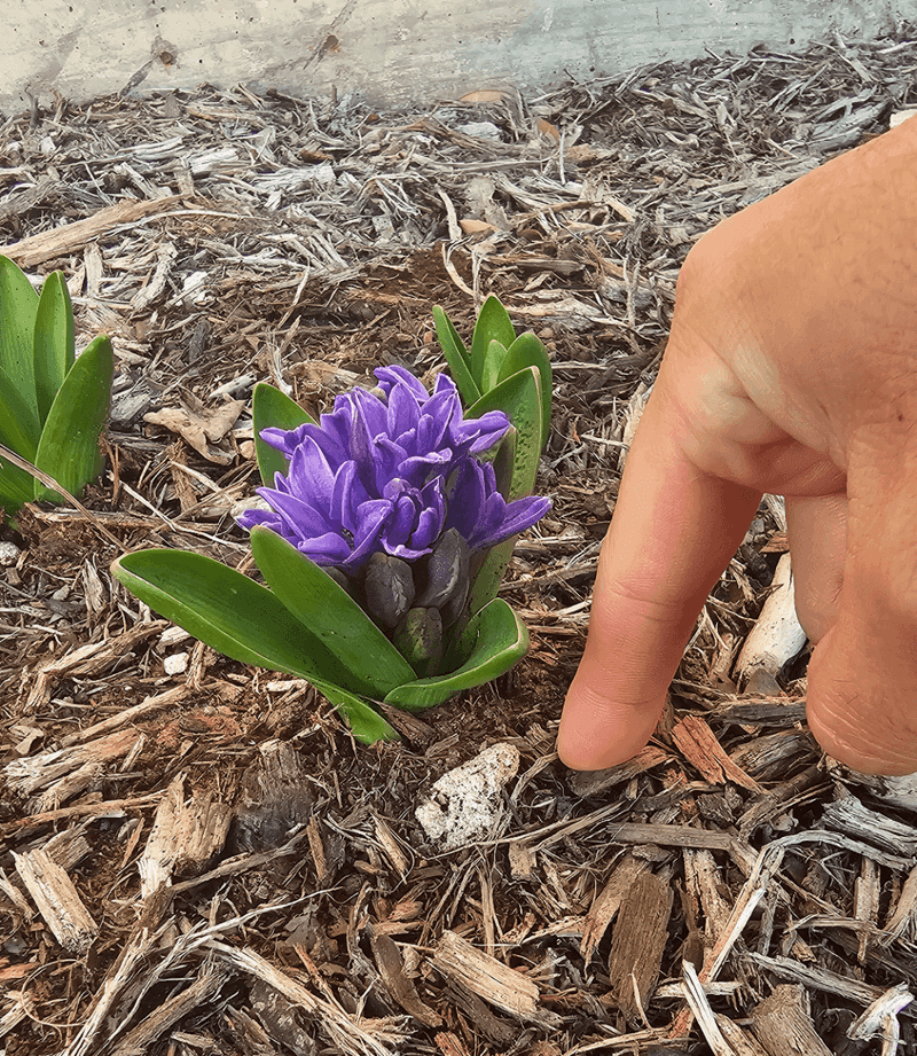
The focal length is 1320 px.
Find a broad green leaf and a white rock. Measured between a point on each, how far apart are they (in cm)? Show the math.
Broad green leaf: at (230, 613), depth ≈ 29.7 cm
White rock: at (469, 797), depth ≈ 32.1 cm
Gap across the image ≈ 7.1 cm
Depth gap = 32.1 - 29.7 = 2.4 cm
Total distance = √(gap across the image² + depth gap²) = √(7.1² + 2.4²) = 7.5 cm
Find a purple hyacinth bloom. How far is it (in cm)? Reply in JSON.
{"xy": [391, 477], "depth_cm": 28.4}
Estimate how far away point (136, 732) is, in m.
0.34
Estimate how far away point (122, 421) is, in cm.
43.1
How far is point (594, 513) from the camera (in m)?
0.40
